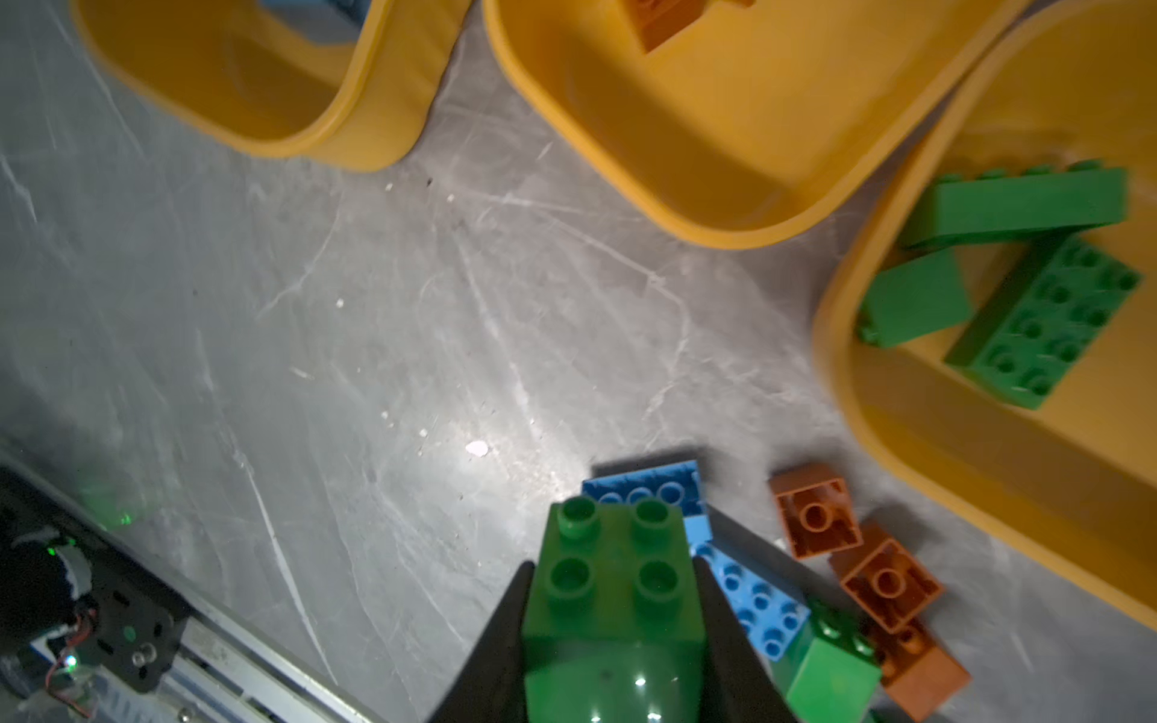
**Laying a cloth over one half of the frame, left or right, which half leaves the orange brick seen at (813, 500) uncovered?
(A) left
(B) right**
A

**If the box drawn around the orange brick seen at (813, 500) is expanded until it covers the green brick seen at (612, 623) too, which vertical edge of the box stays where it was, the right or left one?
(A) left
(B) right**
B

